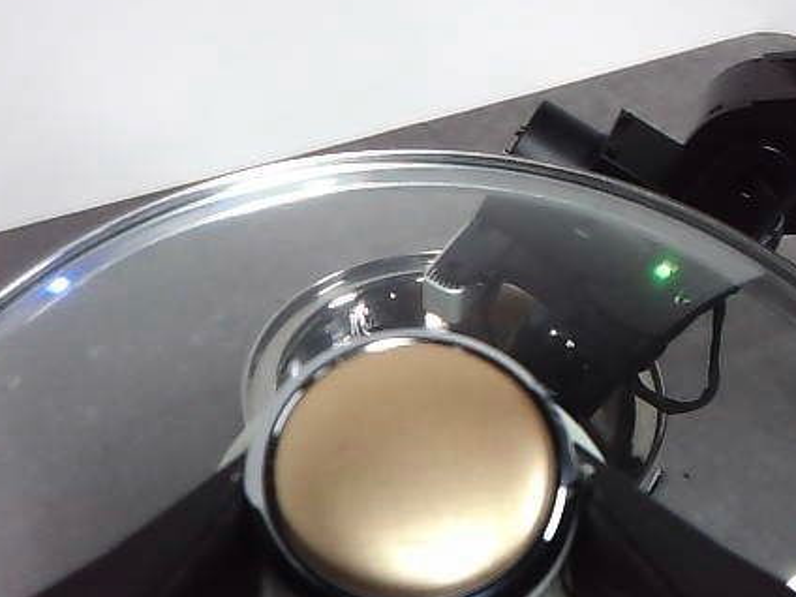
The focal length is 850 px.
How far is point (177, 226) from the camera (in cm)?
19.9
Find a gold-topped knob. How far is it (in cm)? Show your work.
Position in the image: (417, 455)
Opposite edges: (273, 473), (556, 473)
Span in pixels = 556 - 273 = 283 px
True span ~ 3.4 cm
Depth = focal length * true span / span in pixels = 850 * 3.4 / 283 = 10.2 cm
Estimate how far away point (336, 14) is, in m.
0.842
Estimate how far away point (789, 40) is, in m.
1.156
